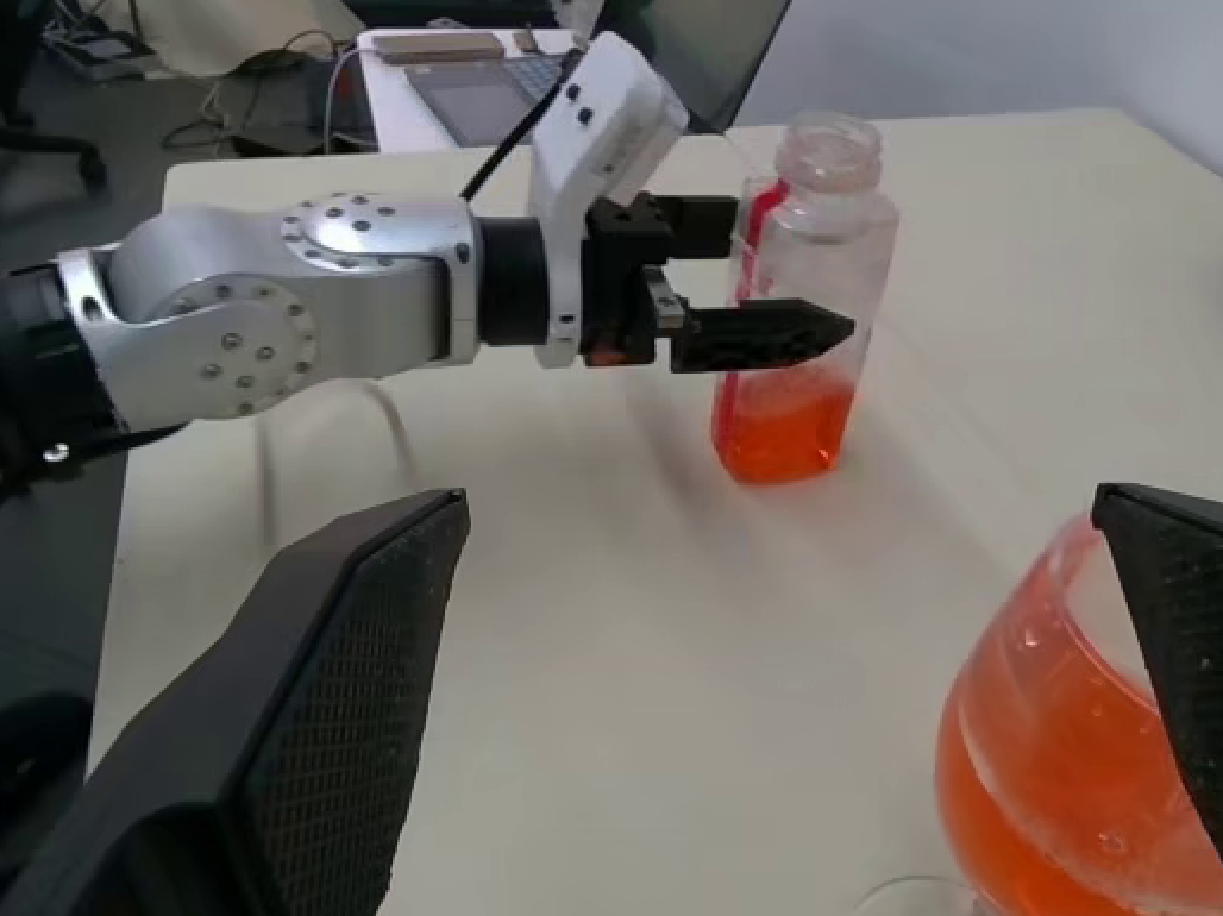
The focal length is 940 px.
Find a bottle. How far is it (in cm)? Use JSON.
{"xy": [814, 229], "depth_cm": 34.5}
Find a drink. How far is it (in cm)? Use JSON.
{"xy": [1069, 817], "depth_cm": 17.0}
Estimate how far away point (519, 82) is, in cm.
114.6
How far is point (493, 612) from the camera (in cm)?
35.3
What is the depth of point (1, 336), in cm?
28.3
